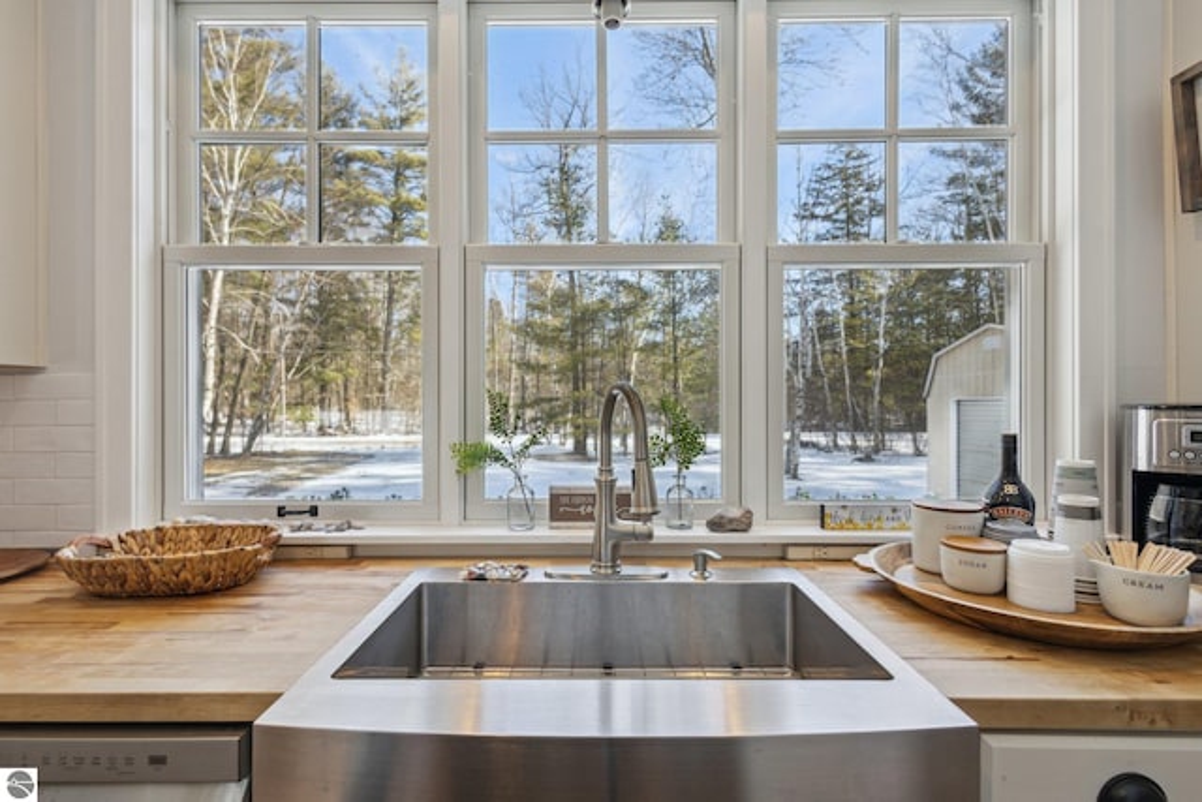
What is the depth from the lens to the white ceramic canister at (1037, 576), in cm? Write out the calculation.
Opposite edges: (1041, 539), (1041, 611)
True span across the line of sight: about 12.6 cm
Apparent span = 611 - 539 = 72 px
Focal length: about 640 px
Depth = focal length * true span / apparent span = 640 * 12.6 / 72 = 112.0 cm
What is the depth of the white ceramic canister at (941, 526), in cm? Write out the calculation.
Opposite edges: (937, 499), (937, 575)
True span across the line of sight: about 16.0 cm
Apparent span = 575 - 499 = 76 px
Depth = focal length * true span / apparent span = 640 * 16.0 / 76 = 134.7 cm
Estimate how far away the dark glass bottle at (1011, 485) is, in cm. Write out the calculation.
Opposite edges: (1009, 432), (1009, 521)
True span across the line of sight: about 19.8 cm
Apparent span = 521 - 432 = 89 px
Depth = focal length * true span / apparent span = 640 * 19.8 / 89 = 142.4 cm
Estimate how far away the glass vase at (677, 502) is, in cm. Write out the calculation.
Opposite edges: (678, 473), (678, 530)
True span across the line of sight: about 15.9 cm
Apparent span = 530 - 473 = 57 px
Depth = focal length * true span / apparent span = 640 * 15.9 / 57 = 178.5 cm
